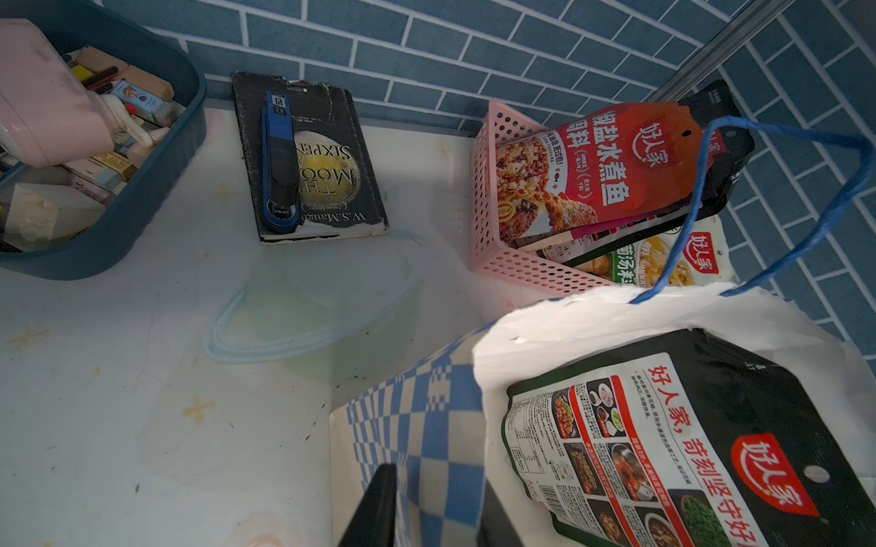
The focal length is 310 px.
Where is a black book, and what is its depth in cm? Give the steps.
Position in the image: (339, 194)
Edge pixels: (246, 164), (364, 142)
Size in pixels = √((364 - 246)² + (164 - 142)²) = 120 px
Real size ≈ 14.8 cm
Distance from the camera = focal length × real size / size in pixels = 310 × 14.8 / 120 = 38.2 cm
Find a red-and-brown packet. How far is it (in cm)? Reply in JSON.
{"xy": [609, 167], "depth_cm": 39.4}
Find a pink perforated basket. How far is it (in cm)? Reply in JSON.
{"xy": [497, 260], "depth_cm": 41.9}
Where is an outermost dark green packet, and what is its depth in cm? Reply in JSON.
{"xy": [670, 443], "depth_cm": 19.6}
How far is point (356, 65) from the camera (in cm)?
40.8
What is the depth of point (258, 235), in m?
0.341
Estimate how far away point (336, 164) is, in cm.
39.0
